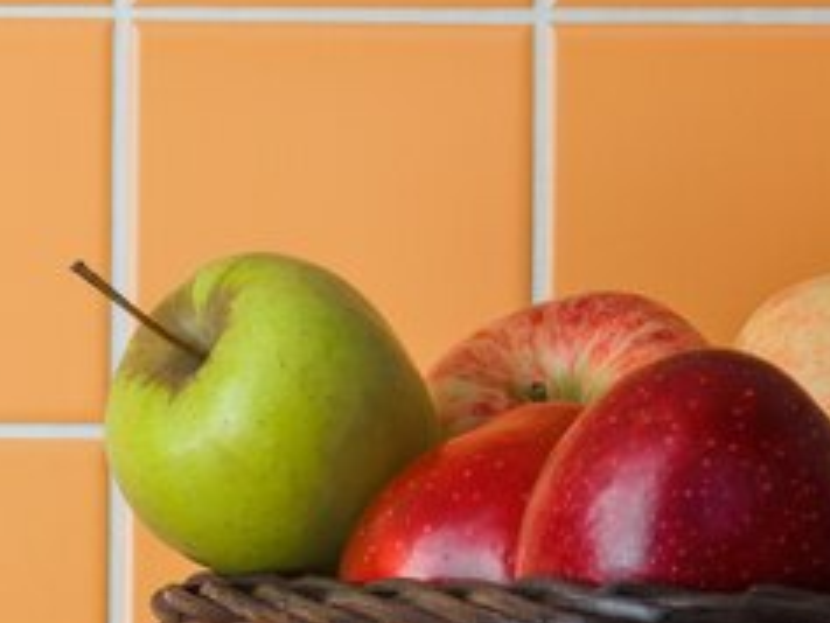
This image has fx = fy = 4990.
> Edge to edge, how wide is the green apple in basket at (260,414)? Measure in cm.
7.6
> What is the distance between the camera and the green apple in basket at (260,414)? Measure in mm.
1002
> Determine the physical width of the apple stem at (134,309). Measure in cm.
0.3
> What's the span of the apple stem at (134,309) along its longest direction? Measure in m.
0.034
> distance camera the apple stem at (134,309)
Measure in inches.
39.0
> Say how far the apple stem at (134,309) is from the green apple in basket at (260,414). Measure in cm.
3.5
